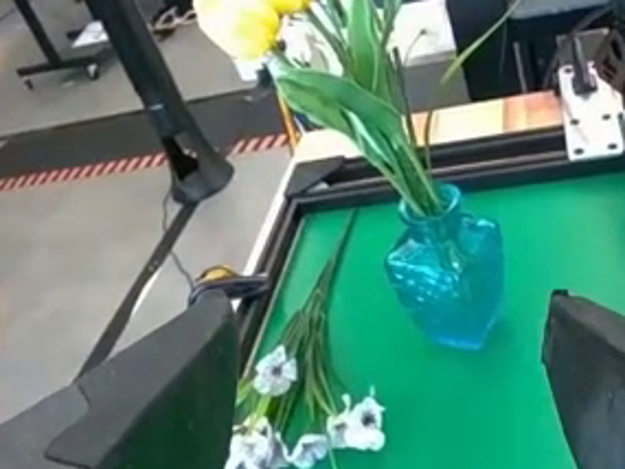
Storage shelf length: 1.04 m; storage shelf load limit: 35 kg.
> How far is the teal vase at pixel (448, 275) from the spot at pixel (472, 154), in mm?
270 millimetres
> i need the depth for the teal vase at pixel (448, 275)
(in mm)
489 millimetres
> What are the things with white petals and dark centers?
Artificial-looking white flowers
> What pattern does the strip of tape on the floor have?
It has red and white diagonal stripes.
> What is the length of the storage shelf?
The storage shelf is 1.04 m long.
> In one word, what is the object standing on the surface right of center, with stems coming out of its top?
Vase
